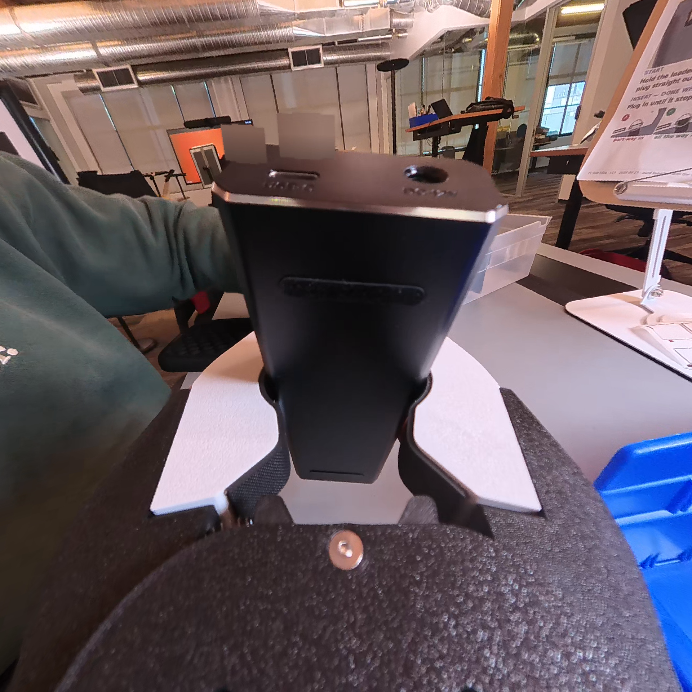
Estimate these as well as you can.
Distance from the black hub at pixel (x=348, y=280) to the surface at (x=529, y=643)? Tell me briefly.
Just about 0.06 metres.
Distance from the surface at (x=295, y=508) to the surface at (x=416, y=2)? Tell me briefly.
Just about 6.46 metres.
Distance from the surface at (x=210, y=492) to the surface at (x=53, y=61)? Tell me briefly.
Just about 7.11 metres.
